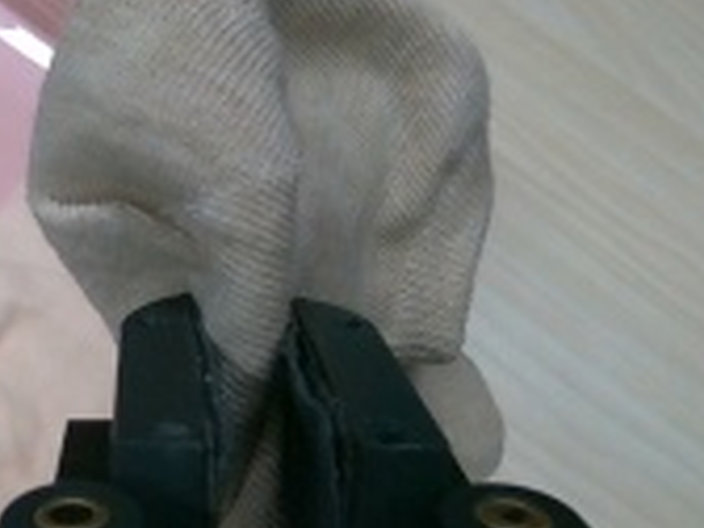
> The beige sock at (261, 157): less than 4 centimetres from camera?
No
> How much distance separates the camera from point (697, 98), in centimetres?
38.3 centimetres
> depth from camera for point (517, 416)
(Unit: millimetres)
331 millimetres
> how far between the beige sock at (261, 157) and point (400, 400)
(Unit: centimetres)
3.3 centimetres
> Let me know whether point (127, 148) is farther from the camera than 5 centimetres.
Yes
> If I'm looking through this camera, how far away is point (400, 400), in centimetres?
8.7 centimetres
